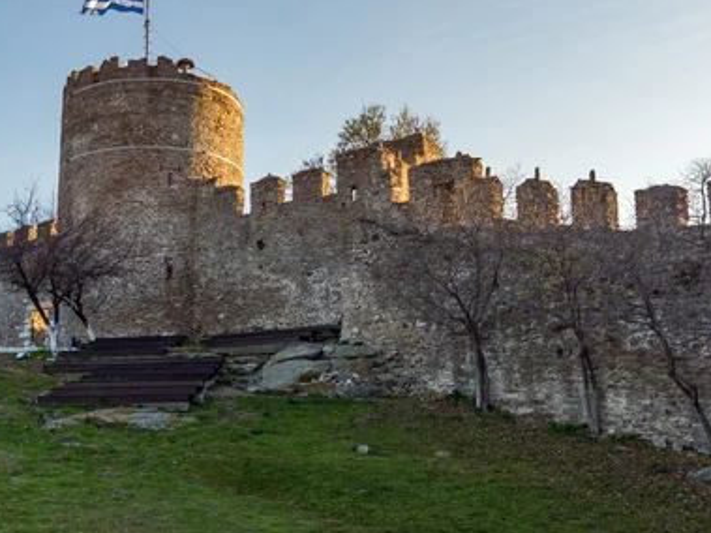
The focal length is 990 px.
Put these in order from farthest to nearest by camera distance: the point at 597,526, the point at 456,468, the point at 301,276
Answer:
the point at 301,276, the point at 456,468, the point at 597,526

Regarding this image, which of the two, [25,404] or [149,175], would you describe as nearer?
[25,404]

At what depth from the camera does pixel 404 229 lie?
2318cm

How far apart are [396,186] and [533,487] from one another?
11.6 metres

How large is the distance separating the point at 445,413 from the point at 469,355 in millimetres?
2182

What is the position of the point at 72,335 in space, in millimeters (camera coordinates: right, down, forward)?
(-9330, 2252, 32961)

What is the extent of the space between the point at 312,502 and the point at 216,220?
18.5 m

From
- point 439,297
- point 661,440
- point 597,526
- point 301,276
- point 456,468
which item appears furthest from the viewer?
point 301,276

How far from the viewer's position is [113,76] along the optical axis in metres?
32.6

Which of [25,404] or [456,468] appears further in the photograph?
[25,404]

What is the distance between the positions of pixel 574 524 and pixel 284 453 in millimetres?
5142

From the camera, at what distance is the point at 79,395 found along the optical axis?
66.9 feet

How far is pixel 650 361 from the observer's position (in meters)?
18.8

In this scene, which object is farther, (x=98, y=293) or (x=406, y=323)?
(x=98, y=293)

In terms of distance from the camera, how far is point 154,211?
3148cm

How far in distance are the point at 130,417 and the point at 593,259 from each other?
9.47 metres

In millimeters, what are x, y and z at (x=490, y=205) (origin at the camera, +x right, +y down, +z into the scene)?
(2992, -1351, 21761)

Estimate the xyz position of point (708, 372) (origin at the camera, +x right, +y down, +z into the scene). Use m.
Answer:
(6.52, 1.96, 18.09)

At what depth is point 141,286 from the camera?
31336mm

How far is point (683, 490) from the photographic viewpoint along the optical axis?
1437 centimetres

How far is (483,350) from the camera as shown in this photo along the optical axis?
2089 centimetres

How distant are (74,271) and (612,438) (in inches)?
675

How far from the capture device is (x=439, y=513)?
12.7 metres
